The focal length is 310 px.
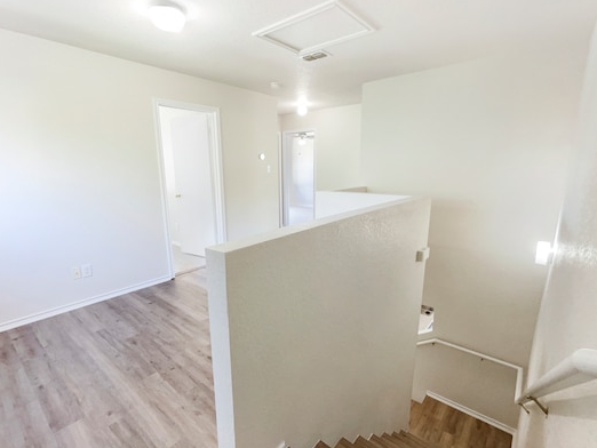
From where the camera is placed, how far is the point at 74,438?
4.86 ft

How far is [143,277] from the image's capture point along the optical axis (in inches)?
132

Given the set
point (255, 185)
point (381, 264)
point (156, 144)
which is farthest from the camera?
point (255, 185)

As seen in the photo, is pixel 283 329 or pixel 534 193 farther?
pixel 534 193

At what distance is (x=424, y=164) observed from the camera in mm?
3616

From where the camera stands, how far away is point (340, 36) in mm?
2510

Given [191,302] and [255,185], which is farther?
[255,185]

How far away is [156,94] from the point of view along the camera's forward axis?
324cm

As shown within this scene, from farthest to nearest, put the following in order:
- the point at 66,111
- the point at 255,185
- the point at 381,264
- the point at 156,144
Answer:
the point at 255,185
the point at 156,144
the point at 66,111
the point at 381,264

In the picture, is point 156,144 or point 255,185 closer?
point 156,144

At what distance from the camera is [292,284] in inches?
50.1

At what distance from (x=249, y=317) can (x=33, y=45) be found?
2976mm

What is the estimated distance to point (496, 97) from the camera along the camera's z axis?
3127 millimetres

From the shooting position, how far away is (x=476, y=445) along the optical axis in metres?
3.16

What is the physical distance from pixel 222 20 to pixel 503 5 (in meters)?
1.91

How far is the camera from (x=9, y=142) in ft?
7.77

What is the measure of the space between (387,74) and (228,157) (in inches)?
86.0

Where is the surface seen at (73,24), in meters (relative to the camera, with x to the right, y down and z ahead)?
(-1.67, -1.47, 2.23)

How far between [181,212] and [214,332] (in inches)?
159

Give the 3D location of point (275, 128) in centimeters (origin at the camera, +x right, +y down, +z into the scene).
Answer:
(-38, -147, 478)

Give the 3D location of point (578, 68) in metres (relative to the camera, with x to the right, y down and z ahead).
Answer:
(2.38, -1.32, 2.76)

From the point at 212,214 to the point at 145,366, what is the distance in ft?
7.89

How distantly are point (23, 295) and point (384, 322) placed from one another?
120 inches
